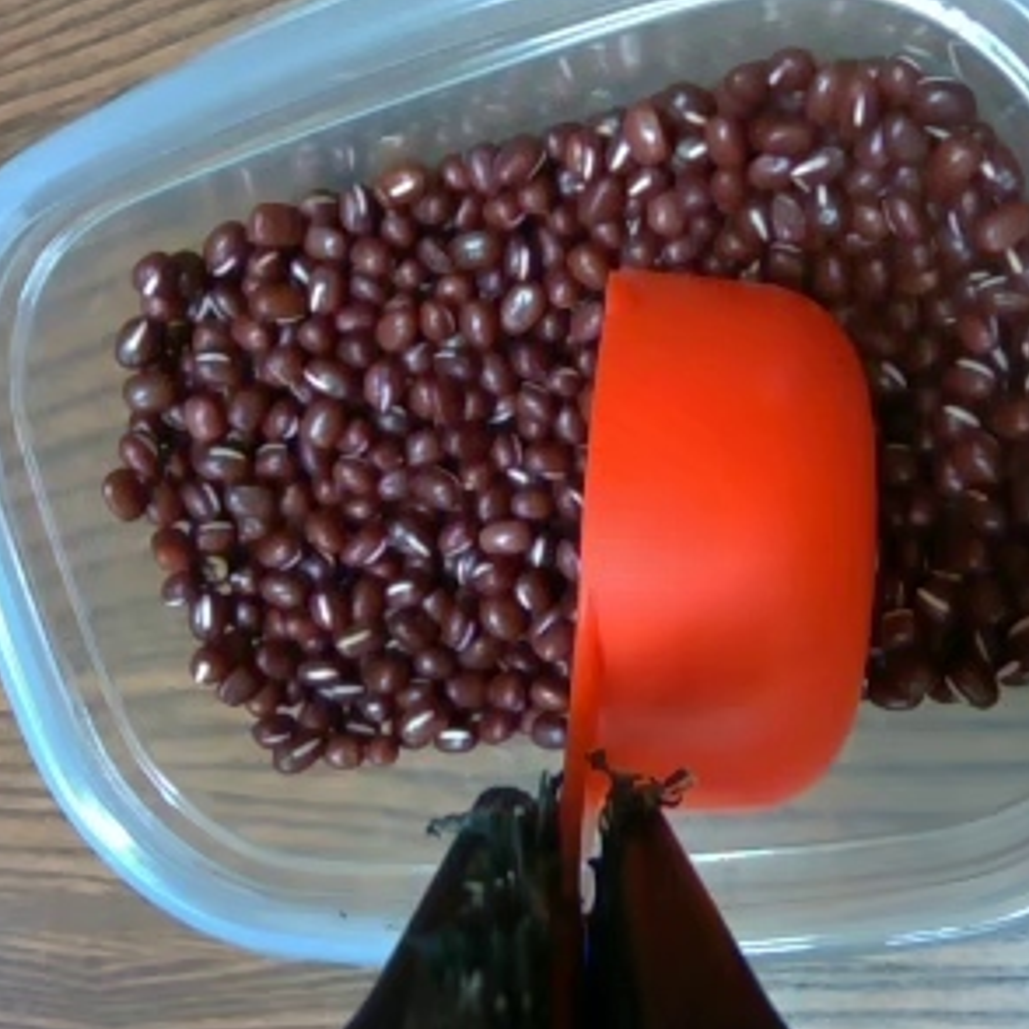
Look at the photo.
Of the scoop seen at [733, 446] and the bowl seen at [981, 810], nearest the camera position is the scoop.
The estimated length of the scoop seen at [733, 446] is 58 mm.
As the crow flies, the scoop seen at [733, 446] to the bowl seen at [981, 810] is 113 mm.
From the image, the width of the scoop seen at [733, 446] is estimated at 32 mm.
